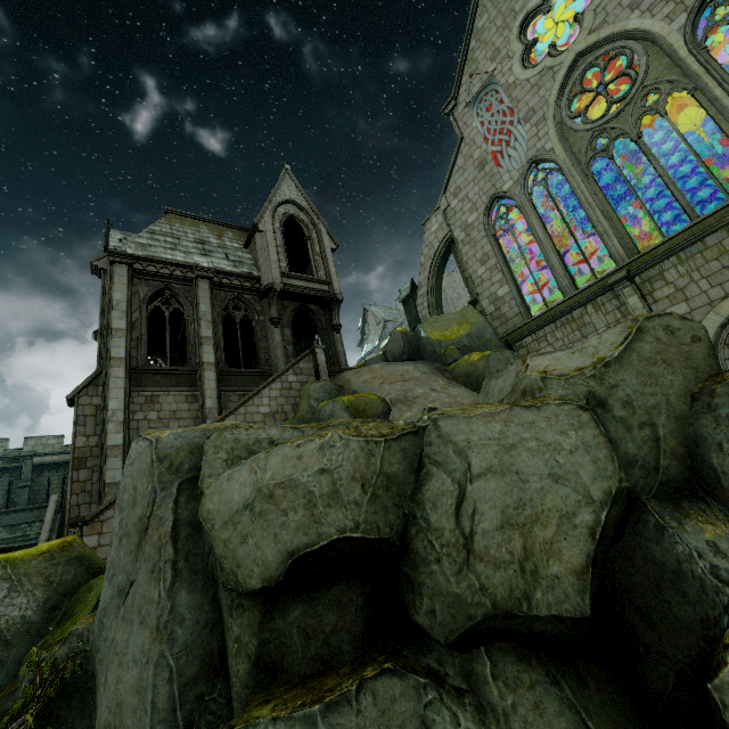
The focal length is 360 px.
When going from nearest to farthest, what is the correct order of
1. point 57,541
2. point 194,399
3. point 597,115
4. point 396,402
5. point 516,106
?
point 57,541
point 396,402
point 194,399
point 516,106
point 597,115

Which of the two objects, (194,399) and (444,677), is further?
(194,399)

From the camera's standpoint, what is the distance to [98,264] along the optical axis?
51.3 ft

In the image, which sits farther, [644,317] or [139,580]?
[139,580]

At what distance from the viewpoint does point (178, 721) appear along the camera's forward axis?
13.5 feet

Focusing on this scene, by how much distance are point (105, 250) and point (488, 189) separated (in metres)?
21.0

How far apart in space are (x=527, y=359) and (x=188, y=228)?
72.8 ft

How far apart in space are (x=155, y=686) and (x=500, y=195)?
2053 cm

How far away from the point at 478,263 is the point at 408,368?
8.02m

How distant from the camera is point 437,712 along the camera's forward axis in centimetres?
287

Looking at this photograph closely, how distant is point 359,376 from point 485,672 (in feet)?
40.9

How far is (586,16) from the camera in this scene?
591 inches

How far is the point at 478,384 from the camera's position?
13.1m

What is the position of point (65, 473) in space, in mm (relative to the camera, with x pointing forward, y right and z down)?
(26609, -21828, 7941)

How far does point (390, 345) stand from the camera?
17219 millimetres

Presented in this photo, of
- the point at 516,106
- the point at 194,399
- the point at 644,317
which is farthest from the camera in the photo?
the point at 516,106

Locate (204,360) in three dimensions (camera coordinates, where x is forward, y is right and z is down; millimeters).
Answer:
(15984, -7018, -175)

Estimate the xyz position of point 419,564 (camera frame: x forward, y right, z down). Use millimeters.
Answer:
(3340, 506, 1832)

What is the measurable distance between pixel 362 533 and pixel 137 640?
145 inches

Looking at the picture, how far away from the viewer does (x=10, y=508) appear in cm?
2202

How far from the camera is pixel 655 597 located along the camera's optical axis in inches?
131

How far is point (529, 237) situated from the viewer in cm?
2325

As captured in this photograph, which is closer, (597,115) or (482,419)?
(482,419)
